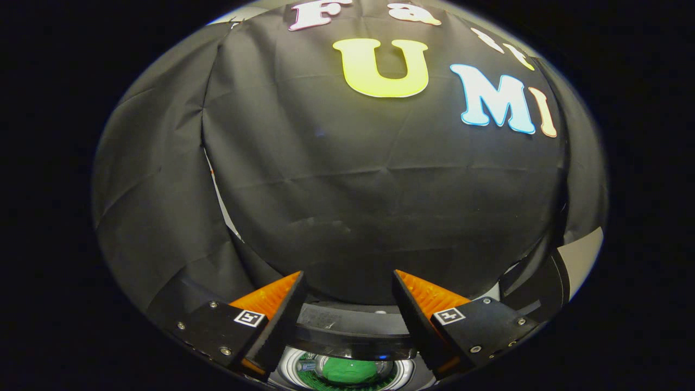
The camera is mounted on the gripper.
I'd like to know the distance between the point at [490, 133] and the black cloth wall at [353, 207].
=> I get 59.9 centimeters.
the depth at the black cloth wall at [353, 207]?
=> 60.9 centimeters or so.
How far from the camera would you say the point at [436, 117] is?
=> That's 47.2 centimeters.
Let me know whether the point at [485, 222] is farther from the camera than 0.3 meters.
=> Yes.
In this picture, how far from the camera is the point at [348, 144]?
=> It's roughly 52.0 centimeters from the lens.
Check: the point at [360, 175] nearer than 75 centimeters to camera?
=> Yes.
